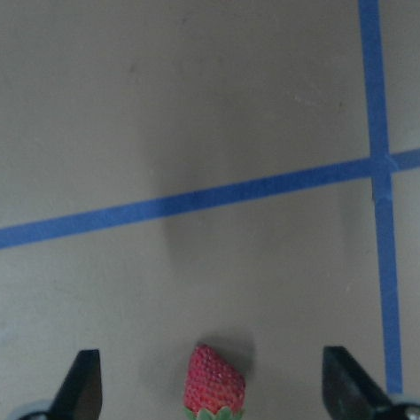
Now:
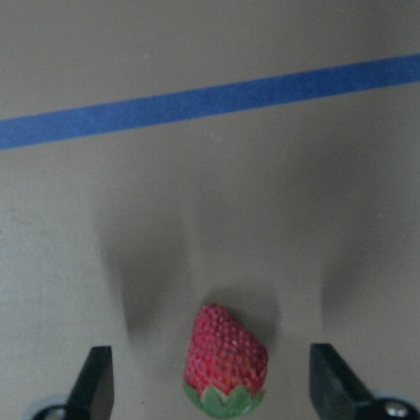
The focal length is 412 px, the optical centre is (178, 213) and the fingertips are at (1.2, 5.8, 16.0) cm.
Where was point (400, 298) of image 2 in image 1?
[347, 335]
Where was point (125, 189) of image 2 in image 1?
[137, 264]
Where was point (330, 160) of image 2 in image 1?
[287, 238]
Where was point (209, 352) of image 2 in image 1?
[202, 383]
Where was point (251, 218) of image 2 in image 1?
[230, 280]
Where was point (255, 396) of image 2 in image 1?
[236, 414]
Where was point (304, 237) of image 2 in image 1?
[271, 293]
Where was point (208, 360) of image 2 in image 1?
[201, 389]
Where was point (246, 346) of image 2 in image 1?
[229, 377]
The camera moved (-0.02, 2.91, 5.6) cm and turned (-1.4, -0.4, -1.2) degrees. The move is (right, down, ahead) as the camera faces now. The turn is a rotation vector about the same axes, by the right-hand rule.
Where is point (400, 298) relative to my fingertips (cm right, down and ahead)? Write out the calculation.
Match in image 1: (347, 335)
Lens distortion: small
Corrected for the turn = (347, 335) rotated by (1.4, 0.4, 1.2) degrees = (347, 328)
Parallax in x = 347 − 400 = -53 px
Pixels from centre = 347 − 178 = 169 px
Depth = (focal length × move right − pixels from centre × move ahead) ÷ parallax = (412 × (-0.02) − 169 × 5.6) ÷ (-53) = (-8.24 − 946.4) ÷ (-53) = -954.64 ÷ (-53) = 18.0 cm
Right of the camera = (x − centre x) × depth ÷ focal length = (400 − 178) × 18.0 ÷ 412 = 9.7 cm
Down from the camera = (y − centre y) × depth ÷ focal length = (298 − 213) × 18.0 ÷ 412 = 3.7 cm
Offset = (right, down, depth) − fingertips = (9.7, 3.7, 18.0) − (1.2, 5.8, 16.0) = (8.5, -2.1, 2.0) cm
Would closing now pinch that exact spot? no
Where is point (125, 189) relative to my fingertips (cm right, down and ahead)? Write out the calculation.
Match in image 1: (137, 264)
Lens distortion: small
Corrected for the turn = (137, 264) rotated by (1.4, 0.4, 1.2) degrees = (139, 253)
Parallax in y = 253 − 189 = 64 px
Pixels from centre = 253 − 213 = 40 px
Depth = (focal length × move down − pixels from centre × move ahead) ÷ parallax = (412 × 2.91 − 40 × 5.6) ÷ 64 = (1198.92 − 224) ÷ 64 = 974.92 ÷ 64 = 15.2 cm
Right of the camera = (x − centre x) × depth ÷ focal length = (125 − 178) × 15.2 ÷ 412 = -2.0 cm
Down from the camera = (y − centre y) × depth ÷ focal length = (189 − 213) × 15.2 ÷ 412 = -0.9 cm
Offset = (right, down, depth) − fingertips = (-2.0, -0.9, 15.2) − (1.2, 5.8, 16.0) = (-3.2, -6.7, -0.8) cm
Would closing now pinch that exact spot? no
